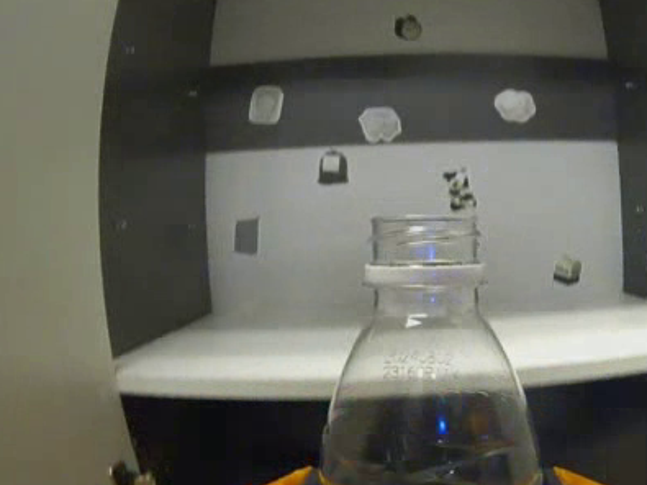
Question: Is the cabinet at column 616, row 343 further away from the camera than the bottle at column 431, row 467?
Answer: yes

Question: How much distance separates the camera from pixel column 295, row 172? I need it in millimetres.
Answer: about 595 millimetres

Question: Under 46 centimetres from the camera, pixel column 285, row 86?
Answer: no

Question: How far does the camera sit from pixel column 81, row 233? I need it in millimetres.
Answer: about 317 millimetres

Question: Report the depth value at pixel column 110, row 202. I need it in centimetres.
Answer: about 36.5 centimetres

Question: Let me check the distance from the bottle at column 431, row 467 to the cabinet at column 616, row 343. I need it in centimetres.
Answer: about 29.1 centimetres

